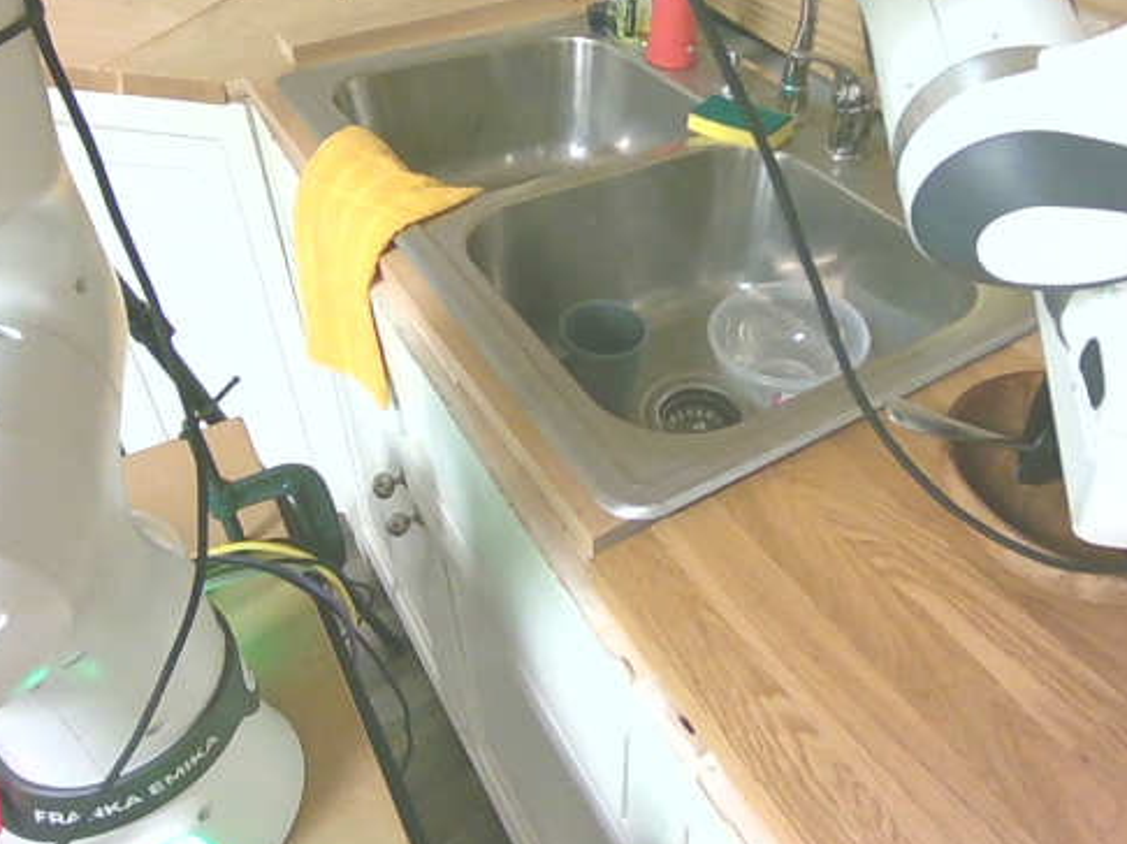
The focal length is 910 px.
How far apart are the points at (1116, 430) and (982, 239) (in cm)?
11.9
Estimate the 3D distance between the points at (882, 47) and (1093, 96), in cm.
11.6
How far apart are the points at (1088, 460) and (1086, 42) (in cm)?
21.0
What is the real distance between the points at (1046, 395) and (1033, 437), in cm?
3.3
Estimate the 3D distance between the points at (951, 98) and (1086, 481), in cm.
21.2
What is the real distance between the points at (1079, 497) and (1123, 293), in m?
0.111
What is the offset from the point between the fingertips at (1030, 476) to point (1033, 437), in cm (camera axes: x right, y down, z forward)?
-1.2, -3.0, -3.0
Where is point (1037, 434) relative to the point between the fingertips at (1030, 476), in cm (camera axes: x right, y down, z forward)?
-1.3, -3.3, -3.9
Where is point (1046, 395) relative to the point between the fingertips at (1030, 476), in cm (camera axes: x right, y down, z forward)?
-1.2, -5.8, -4.8
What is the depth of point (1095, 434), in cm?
42.5
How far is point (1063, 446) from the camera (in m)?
0.488
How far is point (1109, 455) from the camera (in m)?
0.418
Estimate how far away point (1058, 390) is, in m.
0.505
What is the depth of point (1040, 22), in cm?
38.5
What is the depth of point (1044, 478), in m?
0.576
